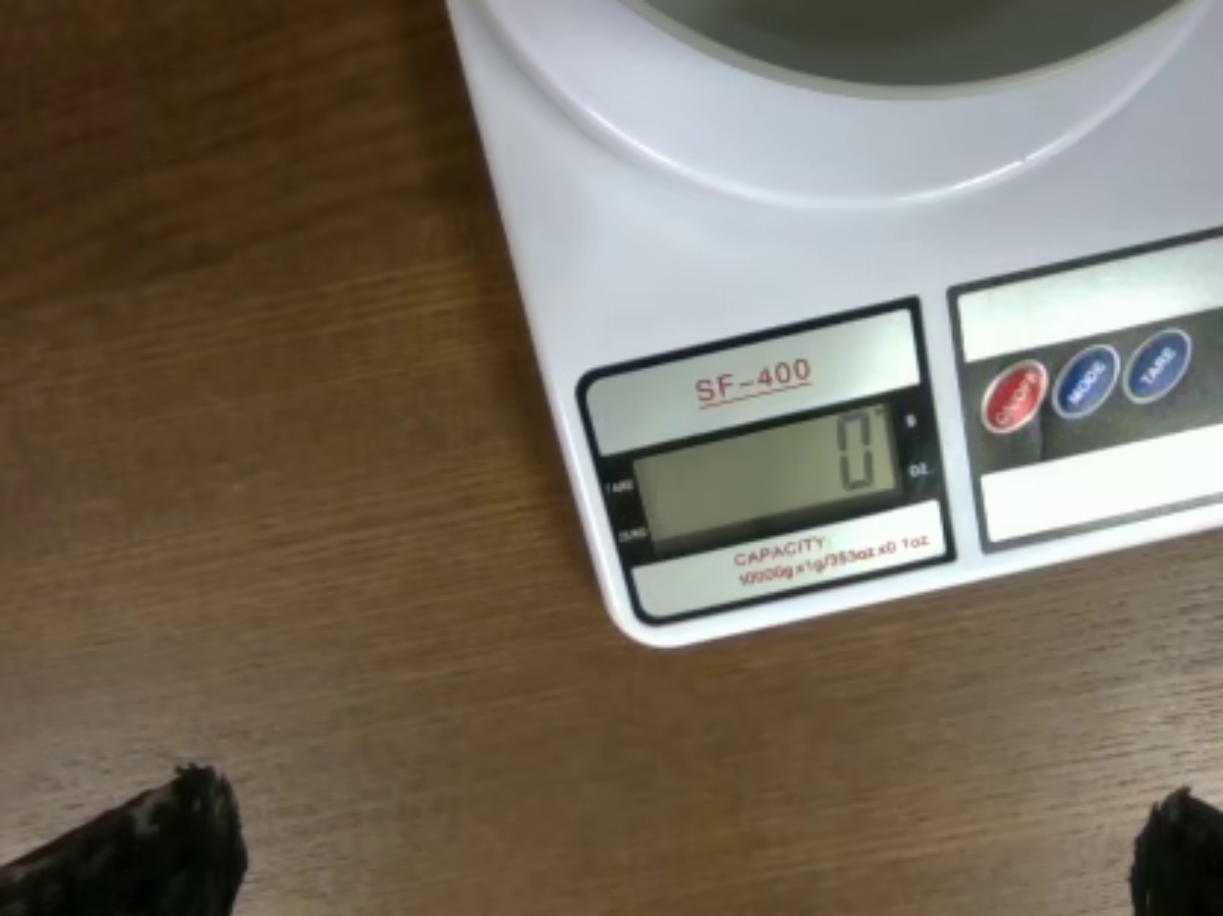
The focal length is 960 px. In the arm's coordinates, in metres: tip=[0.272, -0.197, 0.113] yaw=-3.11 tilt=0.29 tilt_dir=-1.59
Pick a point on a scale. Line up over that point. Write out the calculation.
Scale: at (912, 201)
Going straight down, the gripper lands at: (696, 581)
Gap right in the picture: about 0.038 m
Gap up in the picture: about 0.075 m
Picture right, in the arm's axes = (cos(yaw), sin(yaw)) = (cos(-3.11), sin(-3.11)) = (-1.000, -0.032)
Picture up, in the arm's axes = (-sin(yaw), cos(yaw)) = (0.032, -1.000)
Move = gap right * picture right + gap up * picture up = 0.038 * (-1.000, -0.032) + 0.075 * (0.032, -1.000) = (-0.036, -0.076) m
Target = tip + move = (0.272, -0.197) + (-0.036, -0.076) = (0.236, -0.273) m
Distance to move = sqrt((-0.036)^2 + (-0.076)^2) = 0.084 m
Lined up to begin with (within 0.02 m)? 0.084 >= 0.02, so no
